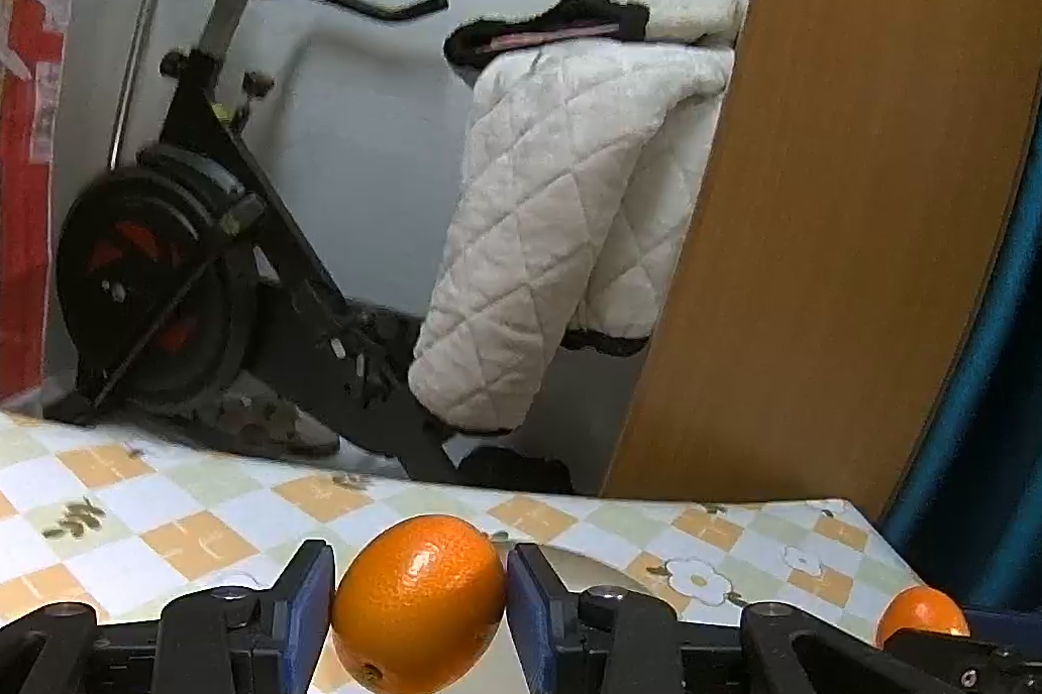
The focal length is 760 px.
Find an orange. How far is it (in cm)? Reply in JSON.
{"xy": [419, 606], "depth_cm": 14.0}
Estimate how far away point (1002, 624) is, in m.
0.205
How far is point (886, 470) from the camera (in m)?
0.676
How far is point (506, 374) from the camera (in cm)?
91.1
